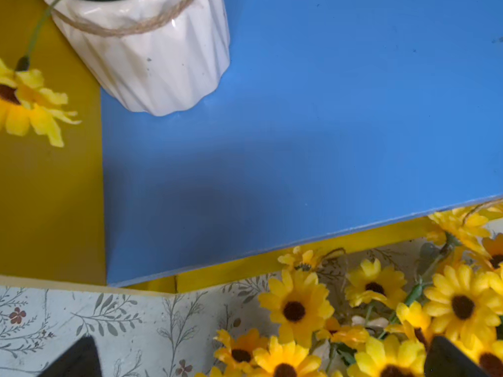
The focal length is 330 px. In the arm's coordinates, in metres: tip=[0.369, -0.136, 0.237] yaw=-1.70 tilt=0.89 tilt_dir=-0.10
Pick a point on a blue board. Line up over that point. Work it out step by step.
Blue board: pixel (470, 61)
Going straight down, the gripper lands at: (266, 338)
Offset right in the image ~ 0.136 m
Offset up in the image ~ 0.154 m
Image right, in the arm's axes = (cos(yaw), sin(yaw)) = (cos(-1.70), sin(-1.70)) = (-0.129, -0.992)
Image up, in the arm's axes = (-sin(yaw), cos(yaw)) = (0.992, -0.129)
Move = offset right * image right + offset up * image up = 0.136 * (-0.129, -0.992) + 0.154 * (0.992, -0.129) = (0.135, -0.155) m
Goal = tip + move = (0.369, -0.136) + (0.135, -0.155) = (0.504, -0.291) m
Distance to move = sqrt(0.135**2 + (-0.155)**2) = 0.206 m
Lined up before the move (within 0.02 m)? 0.206 >= 0.02, so no
